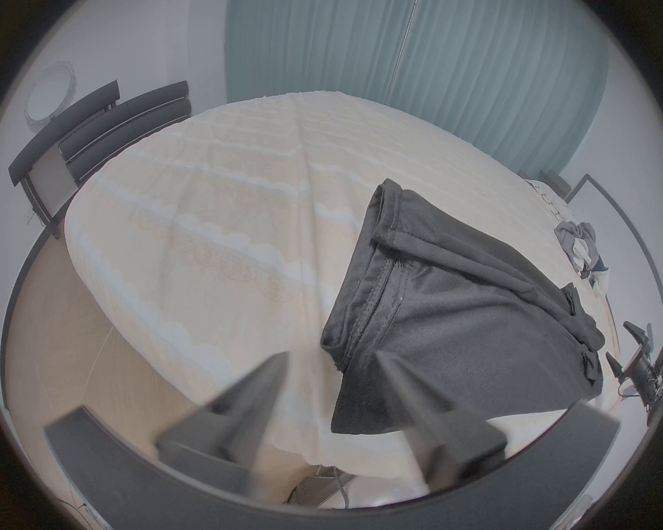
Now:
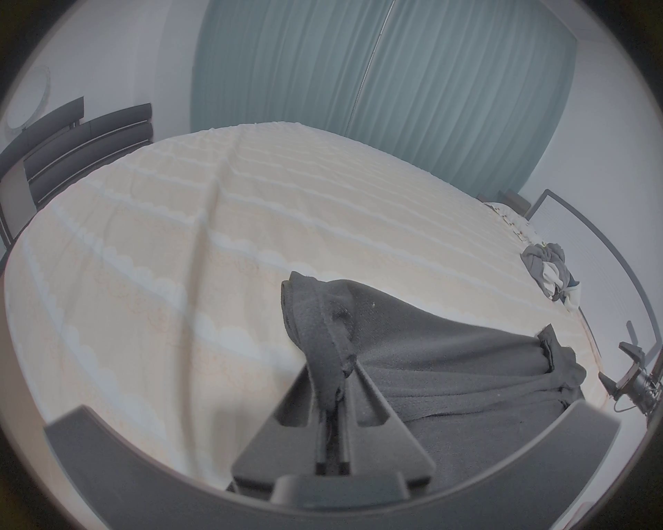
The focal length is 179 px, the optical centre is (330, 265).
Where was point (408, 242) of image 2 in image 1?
[452, 187]
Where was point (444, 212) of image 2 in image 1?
[483, 176]
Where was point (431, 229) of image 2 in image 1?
[471, 184]
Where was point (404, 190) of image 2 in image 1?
[447, 153]
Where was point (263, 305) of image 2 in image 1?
[358, 201]
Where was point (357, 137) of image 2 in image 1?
[397, 106]
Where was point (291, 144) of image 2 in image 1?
[341, 109]
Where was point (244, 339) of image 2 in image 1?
[350, 216]
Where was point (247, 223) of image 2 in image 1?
[331, 158]
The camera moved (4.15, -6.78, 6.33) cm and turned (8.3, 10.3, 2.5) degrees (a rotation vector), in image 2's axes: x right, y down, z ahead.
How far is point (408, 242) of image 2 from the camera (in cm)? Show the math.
In image 1: (452, 187)
Lens distortion: too large to triangulate
Depth by eye ≈ 24.4 cm
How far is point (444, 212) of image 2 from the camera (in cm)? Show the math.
In image 1: (483, 176)
Lens distortion: too large to triangulate
Depth by eye ≈ 42.3 cm
